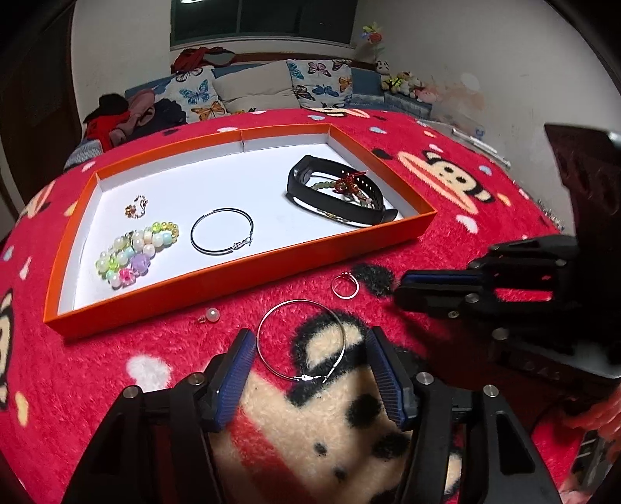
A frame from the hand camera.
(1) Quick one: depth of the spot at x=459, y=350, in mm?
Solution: 131 mm
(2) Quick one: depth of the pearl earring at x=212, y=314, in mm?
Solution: 127 mm
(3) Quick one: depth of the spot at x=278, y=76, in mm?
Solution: 1302 mm
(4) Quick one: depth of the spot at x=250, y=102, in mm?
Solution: 1289 mm
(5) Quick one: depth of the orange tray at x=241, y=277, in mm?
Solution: 131 mm
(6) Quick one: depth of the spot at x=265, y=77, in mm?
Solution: 1266 mm
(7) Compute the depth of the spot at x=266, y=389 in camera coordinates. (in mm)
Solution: 110 mm
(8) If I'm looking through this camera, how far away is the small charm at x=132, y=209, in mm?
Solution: 175 mm
